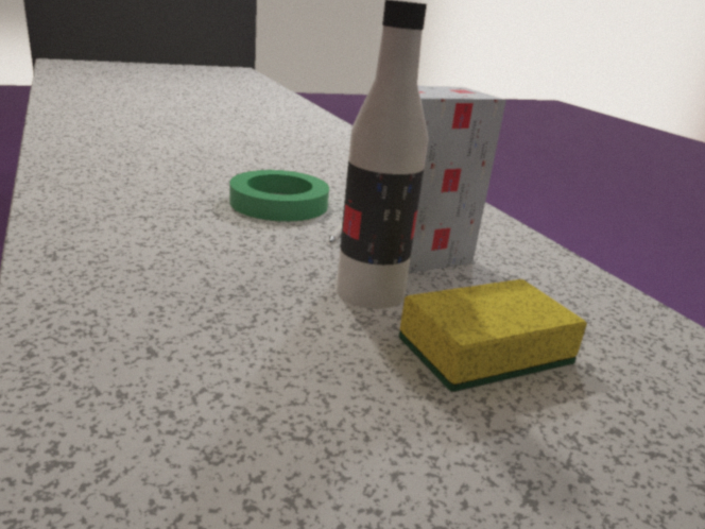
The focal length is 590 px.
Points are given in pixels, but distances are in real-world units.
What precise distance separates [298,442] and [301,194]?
0.370 meters

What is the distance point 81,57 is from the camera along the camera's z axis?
5.017 ft

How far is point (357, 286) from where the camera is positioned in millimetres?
484

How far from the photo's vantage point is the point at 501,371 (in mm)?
407

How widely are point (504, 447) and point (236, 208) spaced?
0.418 metres

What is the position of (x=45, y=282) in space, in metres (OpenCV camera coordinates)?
(-0.247, 0.014, 0.478)

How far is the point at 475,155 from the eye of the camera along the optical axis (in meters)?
0.536

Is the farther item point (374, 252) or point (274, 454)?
point (374, 252)

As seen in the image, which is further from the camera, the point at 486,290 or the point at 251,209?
the point at 251,209

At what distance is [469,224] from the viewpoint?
0.569 meters

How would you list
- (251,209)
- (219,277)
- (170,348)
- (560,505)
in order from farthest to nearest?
(251,209), (219,277), (170,348), (560,505)

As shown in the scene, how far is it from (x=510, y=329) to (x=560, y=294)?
0.167 meters

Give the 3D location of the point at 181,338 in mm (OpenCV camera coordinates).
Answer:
(-122, 53, 423)

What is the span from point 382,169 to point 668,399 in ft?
0.850

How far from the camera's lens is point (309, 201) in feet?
2.138

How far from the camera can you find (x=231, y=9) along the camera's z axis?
1.626m

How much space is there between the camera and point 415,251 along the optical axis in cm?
55.0

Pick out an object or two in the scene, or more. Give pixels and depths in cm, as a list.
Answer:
- sponge (489,333): 39.9 cm
- bottle (385,168): 44.0 cm
